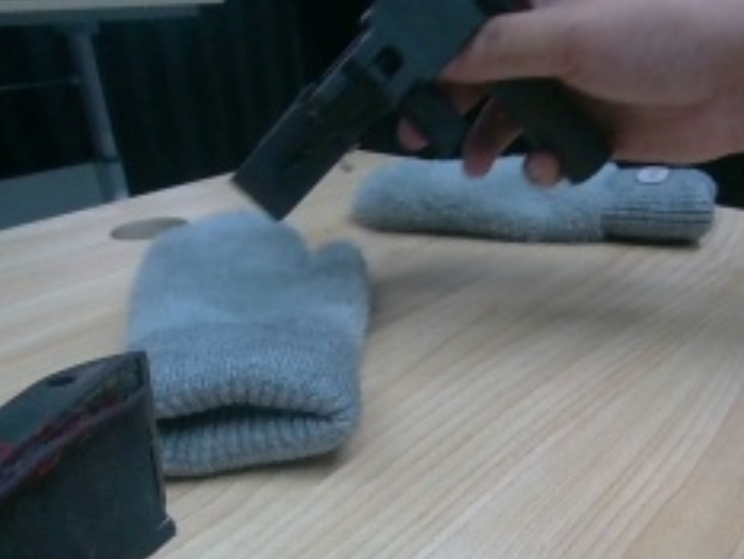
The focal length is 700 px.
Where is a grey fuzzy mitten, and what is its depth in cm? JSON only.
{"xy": [652, 202], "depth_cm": 38.5}
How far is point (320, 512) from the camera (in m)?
0.204
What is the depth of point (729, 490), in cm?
20.7
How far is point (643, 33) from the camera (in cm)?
23.3
